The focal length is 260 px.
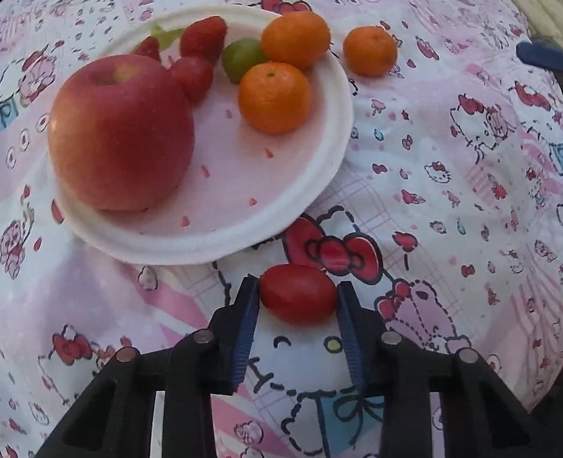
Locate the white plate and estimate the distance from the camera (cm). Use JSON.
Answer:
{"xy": [329, 160], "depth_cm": 13.4}

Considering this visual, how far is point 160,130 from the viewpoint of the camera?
0.098 m

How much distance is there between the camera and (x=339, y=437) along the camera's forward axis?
0.099 meters

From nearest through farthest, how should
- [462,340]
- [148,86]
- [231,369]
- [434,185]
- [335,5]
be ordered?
[231,369] < [148,86] < [462,340] < [434,185] < [335,5]

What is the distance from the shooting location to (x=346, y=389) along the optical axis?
4.20 inches

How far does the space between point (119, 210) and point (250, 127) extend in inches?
3.66

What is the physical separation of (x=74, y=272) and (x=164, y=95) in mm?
105

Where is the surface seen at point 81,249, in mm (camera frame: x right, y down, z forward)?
(-110, 12, 115)

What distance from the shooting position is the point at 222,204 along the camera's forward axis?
0.142 m

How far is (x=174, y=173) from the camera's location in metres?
0.118

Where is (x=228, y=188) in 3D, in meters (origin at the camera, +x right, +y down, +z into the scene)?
(-0.030, -0.023, 0.147)

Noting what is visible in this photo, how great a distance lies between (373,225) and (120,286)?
14.3 cm

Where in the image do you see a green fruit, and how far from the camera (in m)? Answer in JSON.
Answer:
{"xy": [243, 58], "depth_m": 0.145}

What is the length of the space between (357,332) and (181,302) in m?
0.091

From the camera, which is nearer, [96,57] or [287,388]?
[287,388]

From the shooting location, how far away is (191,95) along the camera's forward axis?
14.4 cm

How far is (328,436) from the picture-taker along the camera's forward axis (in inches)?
3.86

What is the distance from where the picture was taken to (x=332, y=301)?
0.112 m

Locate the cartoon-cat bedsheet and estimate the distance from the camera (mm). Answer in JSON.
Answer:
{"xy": [445, 186], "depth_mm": 149}

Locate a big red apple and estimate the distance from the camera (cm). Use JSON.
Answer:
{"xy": [121, 132], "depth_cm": 8.5}

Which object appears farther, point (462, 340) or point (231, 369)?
point (462, 340)

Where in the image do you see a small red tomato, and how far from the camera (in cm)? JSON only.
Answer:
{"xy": [298, 294], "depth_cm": 11.0}
